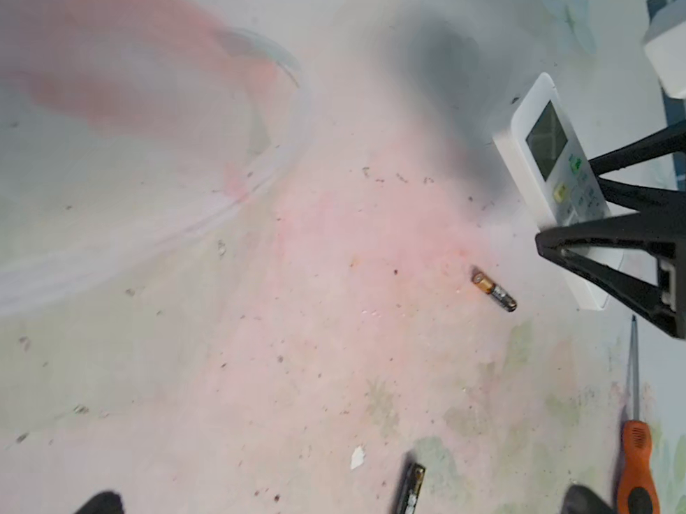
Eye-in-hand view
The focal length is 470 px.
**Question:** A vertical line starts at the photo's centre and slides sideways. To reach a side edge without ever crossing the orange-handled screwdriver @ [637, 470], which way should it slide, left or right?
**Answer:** left

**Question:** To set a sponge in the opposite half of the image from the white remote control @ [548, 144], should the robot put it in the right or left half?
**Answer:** left

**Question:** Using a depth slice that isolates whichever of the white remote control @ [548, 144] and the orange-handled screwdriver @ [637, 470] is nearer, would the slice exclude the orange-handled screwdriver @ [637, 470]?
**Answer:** yes

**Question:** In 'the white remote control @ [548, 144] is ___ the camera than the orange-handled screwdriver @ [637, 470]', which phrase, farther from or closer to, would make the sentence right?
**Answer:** closer to

